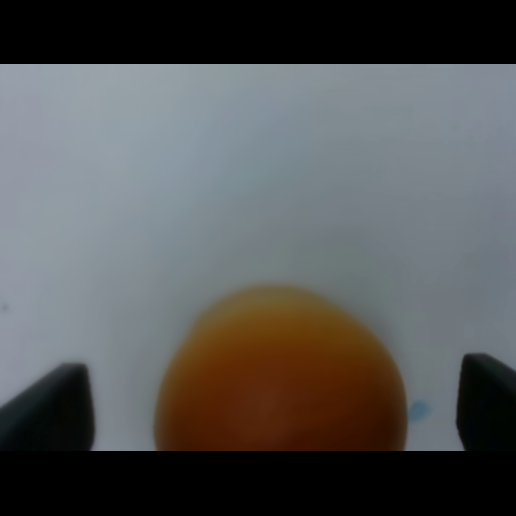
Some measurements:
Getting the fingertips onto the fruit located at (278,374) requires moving 0.1 cm to the right, 0.4 cm up and 0.1 cm back.
